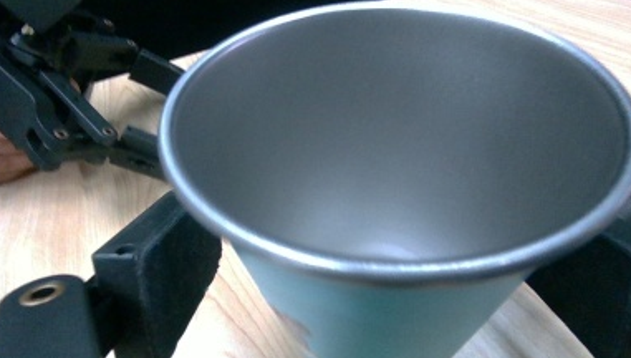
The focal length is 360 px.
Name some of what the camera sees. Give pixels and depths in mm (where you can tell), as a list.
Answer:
- wooden table (53, 226): 204 mm
- metal cup (401, 193)

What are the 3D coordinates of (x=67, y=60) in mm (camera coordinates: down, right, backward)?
(-68, -143, -212)

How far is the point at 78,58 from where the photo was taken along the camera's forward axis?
8.59 inches

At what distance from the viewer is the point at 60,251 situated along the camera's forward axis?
19.1 centimetres

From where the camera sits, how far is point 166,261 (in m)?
0.067

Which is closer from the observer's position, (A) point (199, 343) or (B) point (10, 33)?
(A) point (199, 343)

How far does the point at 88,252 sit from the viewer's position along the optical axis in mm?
189

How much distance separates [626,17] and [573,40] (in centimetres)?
8.0

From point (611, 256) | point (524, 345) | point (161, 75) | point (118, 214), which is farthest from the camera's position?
point (161, 75)

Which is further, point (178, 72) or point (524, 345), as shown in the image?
point (178, 72)

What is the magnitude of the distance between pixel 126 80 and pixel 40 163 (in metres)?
0.182

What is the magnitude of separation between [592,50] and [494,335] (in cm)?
28.1

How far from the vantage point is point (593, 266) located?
0.066 meters

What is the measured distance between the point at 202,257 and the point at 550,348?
138mm

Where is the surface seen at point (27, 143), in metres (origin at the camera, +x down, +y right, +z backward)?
(-0.016, -0.129, -0.166)

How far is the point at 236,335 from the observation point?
152 mm

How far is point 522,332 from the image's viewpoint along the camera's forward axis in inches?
5.56

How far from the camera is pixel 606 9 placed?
0.349 metres
